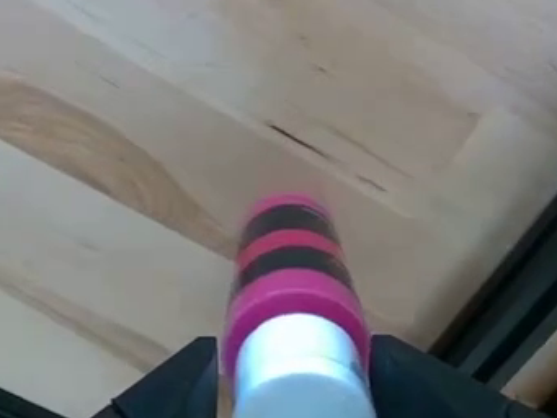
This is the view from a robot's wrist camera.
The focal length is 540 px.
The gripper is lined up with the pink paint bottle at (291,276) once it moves 0.3 cm to the left and 1.6 cm up.
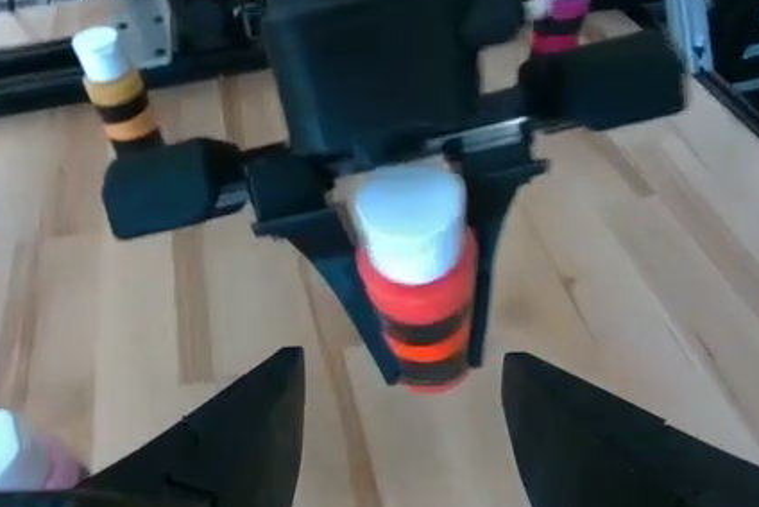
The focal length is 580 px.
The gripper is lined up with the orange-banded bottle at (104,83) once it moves 16.0 cm to the left and 4.4 cm up.
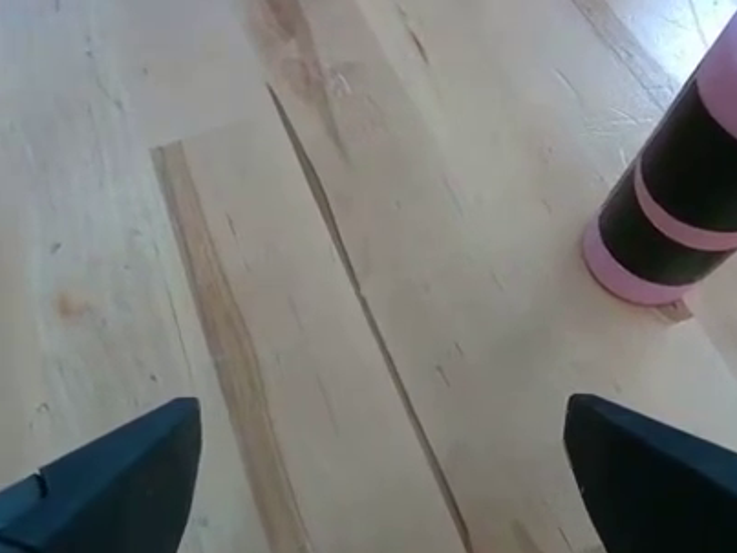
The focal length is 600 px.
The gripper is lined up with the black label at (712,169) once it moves 6.5 cm to the right and 4.3 cm up.
